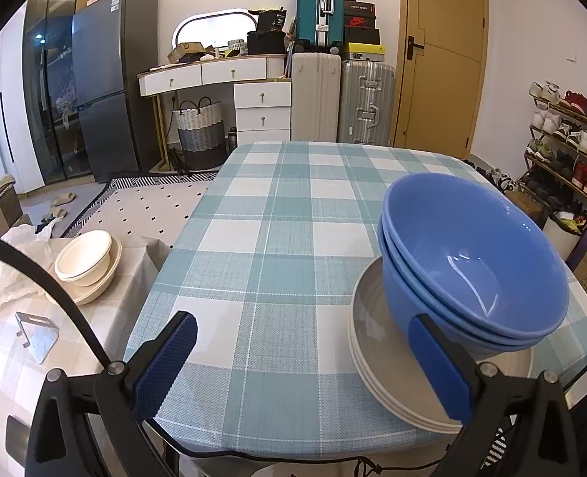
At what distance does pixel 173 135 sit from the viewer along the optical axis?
2196mm

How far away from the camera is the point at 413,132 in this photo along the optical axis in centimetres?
237.4

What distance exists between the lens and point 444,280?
0.773 ft

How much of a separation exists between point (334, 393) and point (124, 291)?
1.433 ft

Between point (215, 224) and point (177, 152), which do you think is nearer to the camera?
point (215, 224)

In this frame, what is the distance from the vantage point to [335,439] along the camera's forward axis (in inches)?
6.61

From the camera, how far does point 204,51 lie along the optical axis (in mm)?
1617

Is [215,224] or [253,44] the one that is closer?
[215,224]

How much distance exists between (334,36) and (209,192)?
1.688 m

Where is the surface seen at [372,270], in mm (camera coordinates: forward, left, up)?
(271, -86, -35)

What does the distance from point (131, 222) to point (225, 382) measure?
1568 millimetres

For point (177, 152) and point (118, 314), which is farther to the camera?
point (177, 152)

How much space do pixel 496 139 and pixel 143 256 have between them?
321.9 centimetres

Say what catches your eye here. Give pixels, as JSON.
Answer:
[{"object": "plates", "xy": [371, 353]}]

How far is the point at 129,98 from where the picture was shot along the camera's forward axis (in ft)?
5.044

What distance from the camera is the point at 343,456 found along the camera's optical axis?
0.532ft

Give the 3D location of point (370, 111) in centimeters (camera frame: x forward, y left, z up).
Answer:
(170.4, -57.6, 95.9)

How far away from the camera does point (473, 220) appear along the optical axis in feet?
0.768
